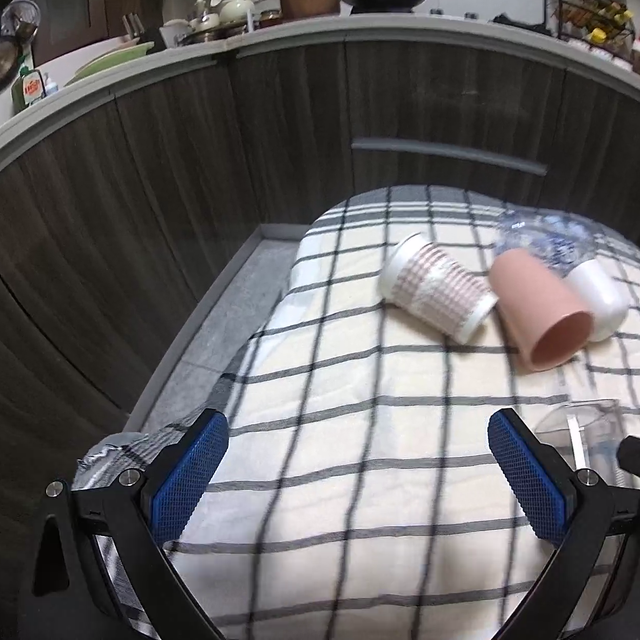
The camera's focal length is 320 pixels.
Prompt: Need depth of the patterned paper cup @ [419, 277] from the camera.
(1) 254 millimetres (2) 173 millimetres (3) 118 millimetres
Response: 1

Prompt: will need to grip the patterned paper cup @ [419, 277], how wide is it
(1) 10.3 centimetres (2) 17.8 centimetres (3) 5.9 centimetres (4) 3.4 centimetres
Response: 3

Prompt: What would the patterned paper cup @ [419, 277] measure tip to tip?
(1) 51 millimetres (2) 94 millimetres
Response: 2

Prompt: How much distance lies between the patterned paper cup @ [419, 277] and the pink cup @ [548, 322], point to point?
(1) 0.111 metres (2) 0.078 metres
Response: 1

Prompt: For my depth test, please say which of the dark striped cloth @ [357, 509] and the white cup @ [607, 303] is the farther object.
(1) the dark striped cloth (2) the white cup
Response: 2

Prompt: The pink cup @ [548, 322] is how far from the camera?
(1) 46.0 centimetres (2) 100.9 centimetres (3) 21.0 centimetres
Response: 3

